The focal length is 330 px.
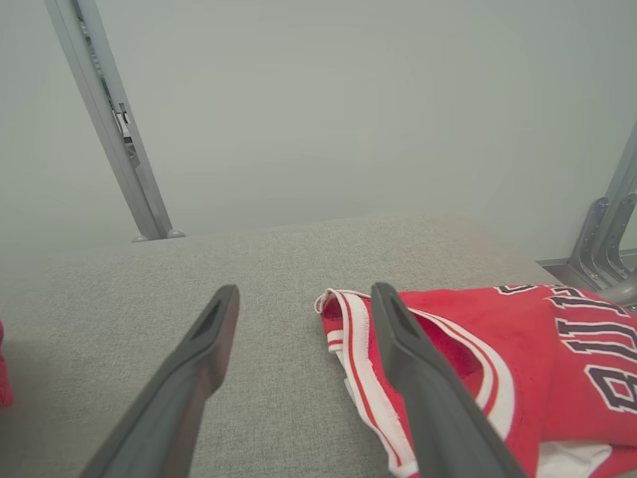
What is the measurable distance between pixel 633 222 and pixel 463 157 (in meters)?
0.46

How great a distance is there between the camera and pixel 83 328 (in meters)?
0.26

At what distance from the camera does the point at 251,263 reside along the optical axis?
0.35 metres

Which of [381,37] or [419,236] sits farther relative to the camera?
[381,37]

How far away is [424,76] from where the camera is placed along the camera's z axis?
1.998ft

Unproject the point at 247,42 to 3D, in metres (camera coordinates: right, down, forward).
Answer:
(-0.119, -0.327, 0.563)

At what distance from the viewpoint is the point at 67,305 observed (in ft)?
0.96

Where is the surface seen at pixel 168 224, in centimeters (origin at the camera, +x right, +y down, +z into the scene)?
(-33.6, -3.3, 71.8)

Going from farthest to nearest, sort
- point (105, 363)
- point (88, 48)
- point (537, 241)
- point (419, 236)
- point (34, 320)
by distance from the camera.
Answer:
point (537, 241) → point (88, 48) → point (419, 236) → point (34, 320) → point (105, 363)

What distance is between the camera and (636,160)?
68.8cm

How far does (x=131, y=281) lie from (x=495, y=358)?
1.070 ft

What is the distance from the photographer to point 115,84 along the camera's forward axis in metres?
0.57

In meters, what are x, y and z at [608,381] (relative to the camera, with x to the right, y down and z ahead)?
(0.158, 0.077, 0.173)

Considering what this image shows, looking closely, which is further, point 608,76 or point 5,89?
point 608,76

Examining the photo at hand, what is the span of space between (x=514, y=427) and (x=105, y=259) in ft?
1.40

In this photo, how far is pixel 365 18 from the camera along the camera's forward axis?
0.56 meters

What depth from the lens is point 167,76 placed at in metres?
0.58

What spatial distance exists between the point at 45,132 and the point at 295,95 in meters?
0.47

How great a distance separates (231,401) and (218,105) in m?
0.55

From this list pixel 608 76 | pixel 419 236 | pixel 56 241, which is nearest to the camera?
pixel 419 236

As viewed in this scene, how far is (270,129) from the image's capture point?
24.96 inches

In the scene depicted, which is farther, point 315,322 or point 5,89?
point 5,89

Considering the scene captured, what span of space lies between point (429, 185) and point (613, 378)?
0.57m
